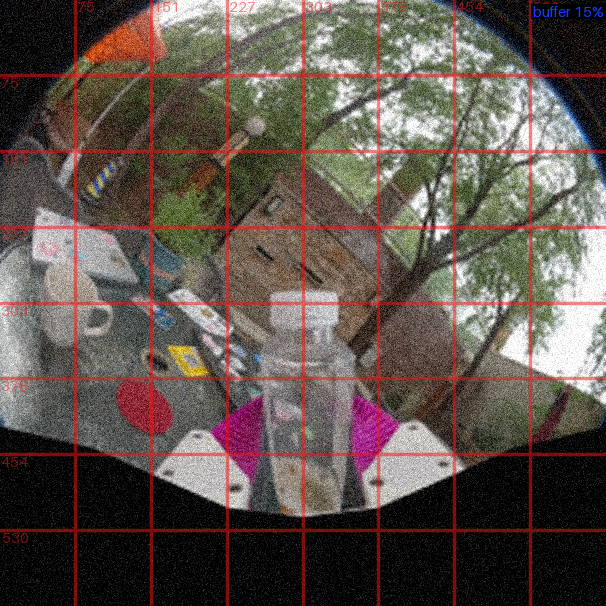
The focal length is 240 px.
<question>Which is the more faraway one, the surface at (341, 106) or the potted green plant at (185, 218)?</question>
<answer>surface at (341, 106)</answer>
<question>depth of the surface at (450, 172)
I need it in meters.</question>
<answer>2.91</answer>
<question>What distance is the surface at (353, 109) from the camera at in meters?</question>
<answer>2.48</answer>
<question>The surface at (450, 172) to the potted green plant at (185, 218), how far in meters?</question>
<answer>4.14</answer>
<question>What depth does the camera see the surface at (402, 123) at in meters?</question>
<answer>2.69</answer>
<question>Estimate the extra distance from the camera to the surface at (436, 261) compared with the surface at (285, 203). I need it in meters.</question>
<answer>0.55</answer>
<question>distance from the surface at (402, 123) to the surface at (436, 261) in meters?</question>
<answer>2.38</answer>
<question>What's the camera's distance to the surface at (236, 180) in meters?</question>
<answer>2.26</answer>
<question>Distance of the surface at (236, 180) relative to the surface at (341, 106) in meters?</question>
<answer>1.93</answer>
